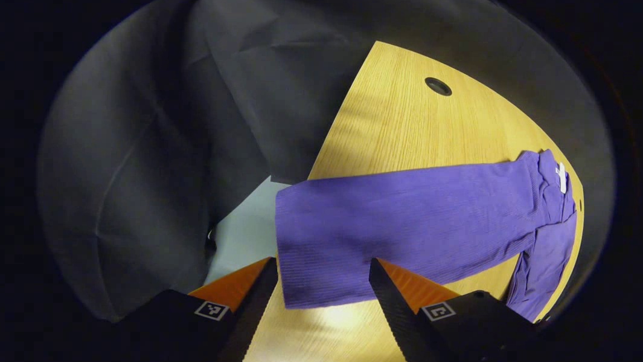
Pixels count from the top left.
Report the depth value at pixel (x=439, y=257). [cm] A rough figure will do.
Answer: about 16 centimeters
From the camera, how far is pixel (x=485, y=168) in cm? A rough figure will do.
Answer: about 21 centimeters
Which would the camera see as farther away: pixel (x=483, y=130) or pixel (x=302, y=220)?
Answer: pixel (x=483, y=130)
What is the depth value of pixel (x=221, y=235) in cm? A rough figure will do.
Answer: about 82 centimeters
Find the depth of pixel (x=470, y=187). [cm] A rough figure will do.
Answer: about 19 centimeters
